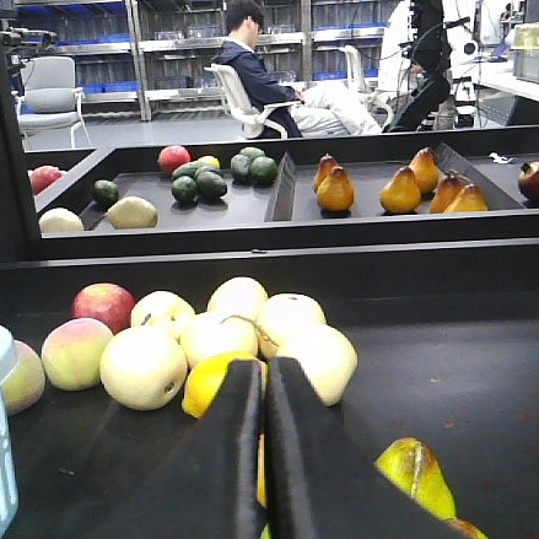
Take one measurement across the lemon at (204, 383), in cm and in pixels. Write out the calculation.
Actual size ≈ 7.3 cm
Endpoints: (182, 408), (236, 351)
Apparent size = sqrt((236 - 182)^2 + (408 - 351)^2) = 79 px
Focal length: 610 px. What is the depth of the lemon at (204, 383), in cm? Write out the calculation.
Depth = focal length * actual size / apparent size = 610 * 7.3 / 79 = 56.4 cm
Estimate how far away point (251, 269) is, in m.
0.82
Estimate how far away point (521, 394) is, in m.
0.60
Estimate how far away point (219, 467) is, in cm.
7.8
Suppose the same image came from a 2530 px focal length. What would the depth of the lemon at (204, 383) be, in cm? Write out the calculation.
Depth = focal length * actual size / apparent size = 2530 * 7.3 / 79 = 233.8 cm
